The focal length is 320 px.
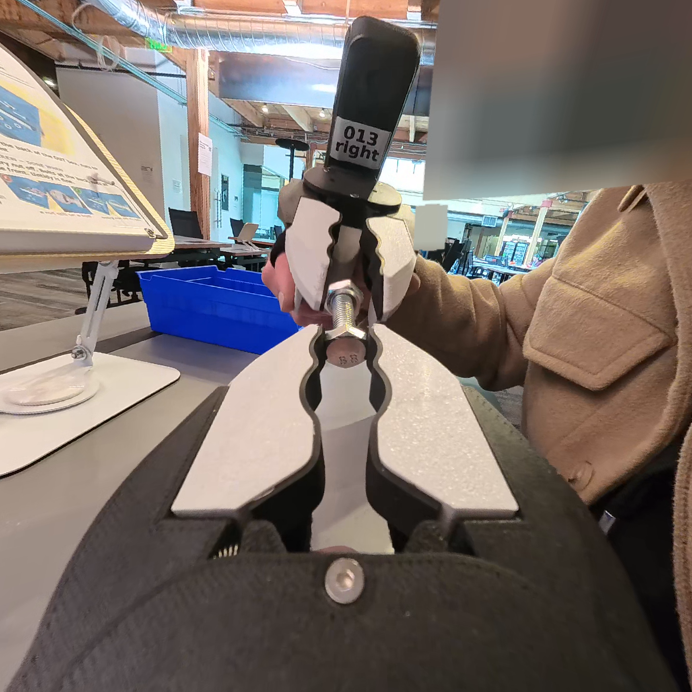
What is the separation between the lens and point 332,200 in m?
0.221

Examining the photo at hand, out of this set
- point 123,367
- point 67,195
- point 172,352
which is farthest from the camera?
point 172,352

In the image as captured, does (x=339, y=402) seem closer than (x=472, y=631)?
No

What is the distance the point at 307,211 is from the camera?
7.94 inches

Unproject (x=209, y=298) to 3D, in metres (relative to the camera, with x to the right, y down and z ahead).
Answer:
(-0.218, -0.074, 0.517)

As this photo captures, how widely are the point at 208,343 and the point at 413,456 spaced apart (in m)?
0.549

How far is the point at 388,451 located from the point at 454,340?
1.055 feet

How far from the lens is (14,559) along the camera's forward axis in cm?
18.9

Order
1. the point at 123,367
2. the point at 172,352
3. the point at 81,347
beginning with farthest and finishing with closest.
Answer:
the point at 172,352 > the point at 123,367 > the point at 81,347

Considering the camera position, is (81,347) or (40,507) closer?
(40,507)

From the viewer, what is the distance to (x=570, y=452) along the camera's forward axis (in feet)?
0.812

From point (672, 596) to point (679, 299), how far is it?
0.508 ft

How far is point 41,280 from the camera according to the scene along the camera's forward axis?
394.9cm

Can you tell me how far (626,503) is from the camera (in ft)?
0.636

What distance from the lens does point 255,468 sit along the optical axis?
6.9 cm

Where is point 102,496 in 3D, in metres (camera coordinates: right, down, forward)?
(-0.181, 0.112, 0.238)

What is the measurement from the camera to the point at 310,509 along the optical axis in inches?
2.96

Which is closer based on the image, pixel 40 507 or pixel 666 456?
pixel 666 456

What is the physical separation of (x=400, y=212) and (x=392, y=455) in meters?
0.202

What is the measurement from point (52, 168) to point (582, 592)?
49.0cm

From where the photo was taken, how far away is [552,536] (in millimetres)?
57

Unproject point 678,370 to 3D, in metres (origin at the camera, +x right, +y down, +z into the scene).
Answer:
(0.186, 0.014, 0.181)

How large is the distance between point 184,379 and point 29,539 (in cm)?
23.8
